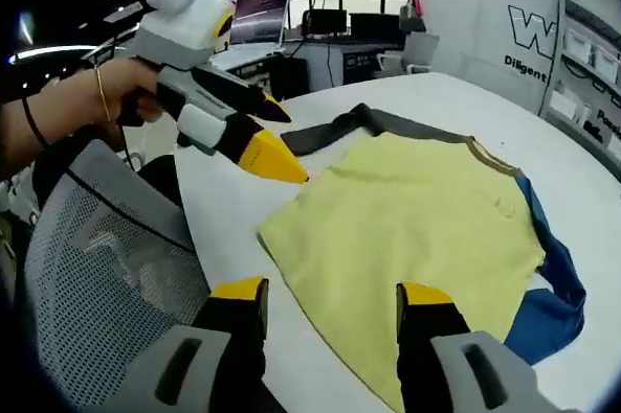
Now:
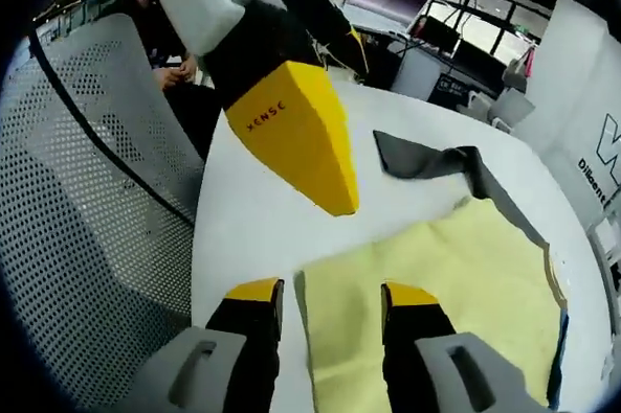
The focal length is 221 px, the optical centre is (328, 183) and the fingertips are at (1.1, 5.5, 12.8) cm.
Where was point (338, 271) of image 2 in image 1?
[279, 221]
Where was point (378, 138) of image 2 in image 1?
[285, 138]
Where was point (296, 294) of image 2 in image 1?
[260, 242]
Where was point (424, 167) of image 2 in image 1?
[320, 140]
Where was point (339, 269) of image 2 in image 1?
[280, 219]
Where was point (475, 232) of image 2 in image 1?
[379, 159]
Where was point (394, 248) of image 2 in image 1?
[311, 195]
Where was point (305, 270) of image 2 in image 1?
[260, 230]
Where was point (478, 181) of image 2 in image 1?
[373, 125]
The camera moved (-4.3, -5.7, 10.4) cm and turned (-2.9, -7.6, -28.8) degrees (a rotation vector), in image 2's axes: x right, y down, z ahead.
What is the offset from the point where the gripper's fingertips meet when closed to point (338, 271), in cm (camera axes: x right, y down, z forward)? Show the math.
Same point in image 1: (279, 221)
Lens distortion: small
Without the rotation = (279, 221) rotated by (2.9, 7.6, 28.8) degrees = (299, 189)
Shift in y = 189 - 271 = -82 px
Pixels from centre = 189 - 183 = 6 px
Depth = (focal length * move down - pixels from centre * move ahead) / shift = (221 * (-5.7) - 6 * 10.4) / (-82) = (-1259.7 - 62.4) / (-82) = -1322.1 / (-82) = 16.1 cm
Right of the camera ≈ 0.8 cm
Down from the camera ≈ 6.8 cm
Offset = (right, down, depth) - fingertips = (0.8, 6.8, 16.1) - (1.1, 5.5, 12.8) = (-0.3, 1.3, 3.3) cm
Between the fingers? no
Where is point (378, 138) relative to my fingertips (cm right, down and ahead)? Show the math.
Same point in image 1: (285, 138)
Lens distortion: too large to triangulate
Estimated depth ≈ 28.7 cm
Right of the camera ≈ 6.7 cm
Down from the camera ≈ -6.0 cm
Offset = (right, down, depth) - fingertips = (6.7, -6.0, 28.7) - (1.1, 5.5, 12.8) = (5.6, -11.5, 15.9) cm
Between the fingers? no
